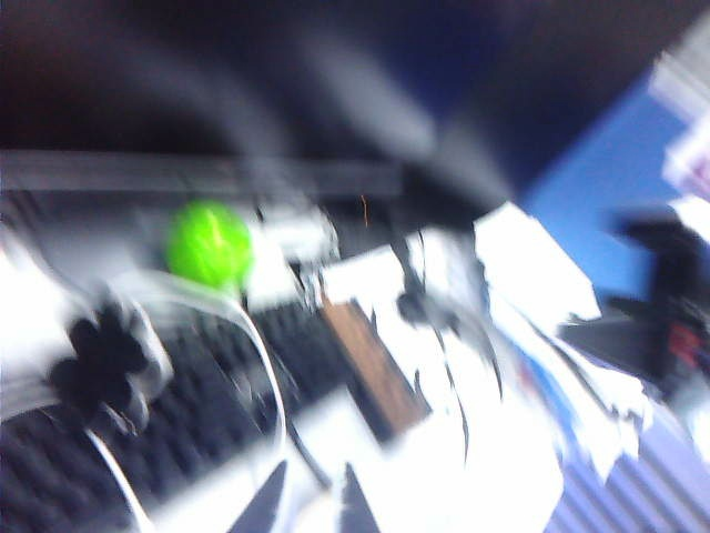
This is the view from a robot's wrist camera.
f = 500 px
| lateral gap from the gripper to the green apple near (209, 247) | Left 141 millimeters. |
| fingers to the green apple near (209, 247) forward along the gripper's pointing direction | 359 millimeters. |
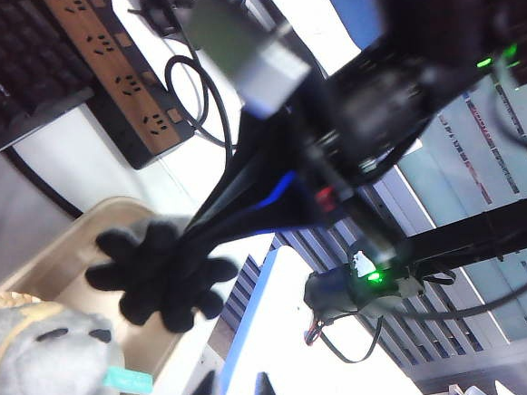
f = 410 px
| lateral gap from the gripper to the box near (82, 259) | Left 140 millimeters. |
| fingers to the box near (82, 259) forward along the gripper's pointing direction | 190 millimeters. |
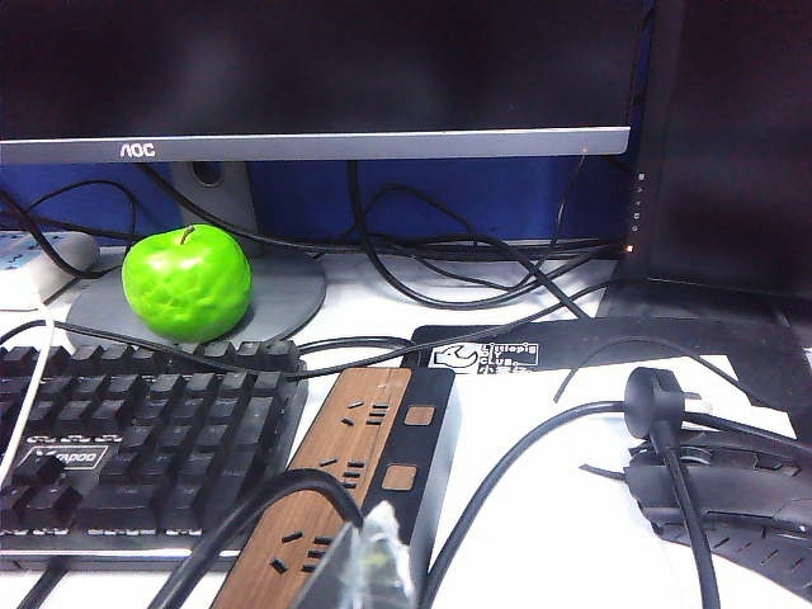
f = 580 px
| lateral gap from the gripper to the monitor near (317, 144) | Left 57 millimeters. |
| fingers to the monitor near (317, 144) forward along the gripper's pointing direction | 297 millimeters. |
